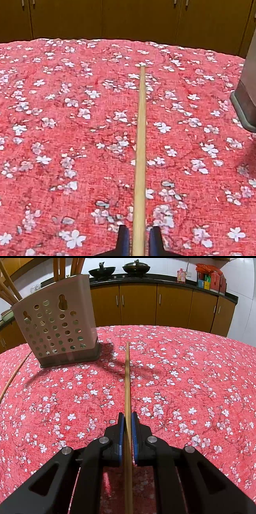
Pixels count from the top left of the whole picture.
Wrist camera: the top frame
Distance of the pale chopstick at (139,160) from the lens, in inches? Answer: It's about 6 inches away.
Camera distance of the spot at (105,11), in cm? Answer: I'd estimate 117 centimeters.
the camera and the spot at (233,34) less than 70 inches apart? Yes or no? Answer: Yes
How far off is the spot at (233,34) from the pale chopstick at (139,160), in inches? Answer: The distance is about 52 inches.
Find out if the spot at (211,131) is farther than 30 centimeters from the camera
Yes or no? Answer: No
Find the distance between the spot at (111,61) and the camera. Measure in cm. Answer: I'd say 26 centimeters.
